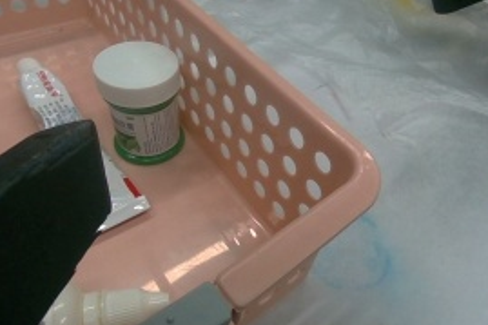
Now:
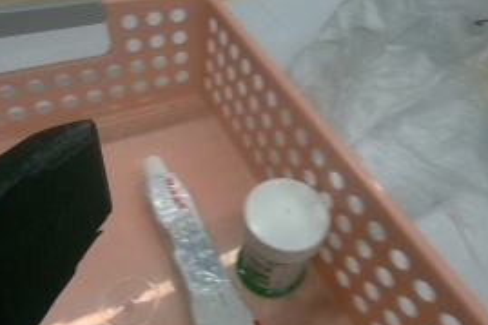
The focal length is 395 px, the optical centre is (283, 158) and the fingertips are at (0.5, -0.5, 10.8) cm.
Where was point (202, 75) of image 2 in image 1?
out of view
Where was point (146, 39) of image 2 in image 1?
out of view
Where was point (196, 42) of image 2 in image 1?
out of view
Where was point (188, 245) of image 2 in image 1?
[57, 119]
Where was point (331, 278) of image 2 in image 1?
[203, 140]
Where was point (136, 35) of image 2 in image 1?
out of view
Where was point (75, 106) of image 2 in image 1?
out of view
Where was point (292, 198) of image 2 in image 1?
[142, 53]
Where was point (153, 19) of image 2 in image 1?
out of view
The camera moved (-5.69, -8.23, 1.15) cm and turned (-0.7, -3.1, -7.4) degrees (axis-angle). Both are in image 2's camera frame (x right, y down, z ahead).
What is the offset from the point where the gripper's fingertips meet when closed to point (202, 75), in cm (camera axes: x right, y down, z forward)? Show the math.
In image 1: out of view, so can't triangulate
Estimated depth: about 28.4 cm
Right of the camera = (x - centre x) * depth / focal length = (202 - 283) * 28.4 / 395 = -5.8 cm
Down from the camera = (y - centre y) * depth / focal length = (75 - 158) * 28.4 / 395 = -6.0 cm
From the fingertips = (right, down, depth) - fingertips = (-5.8, -6.0, 28.4) - (0.5, -0.5, 10.8) = (-6.3, -5.5, 17.6) cm
Is that point where the fingertips would close? no
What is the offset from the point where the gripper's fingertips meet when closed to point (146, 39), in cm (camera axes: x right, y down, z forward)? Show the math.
In image 1: out of view, so can't triangulate
Estimated depth: about 24.8 cm
Right of the camera = (x - centre x) * depth / focal length = (146 - 283) * 24.8 / 395 = -8.6 cm
Down from the camera = (y - centre y) * depth / focal length = (39 - 158) * 24.8 / 395 = -7.5 cm
From the fingertips = (right, down, depth) - fingertips = (-8.6, -7.5, 24.8) - (0.5, -0.5, 10.8) = (-9.1, -7.0, 14.0) cm
Is that point where the fingertips would close? no
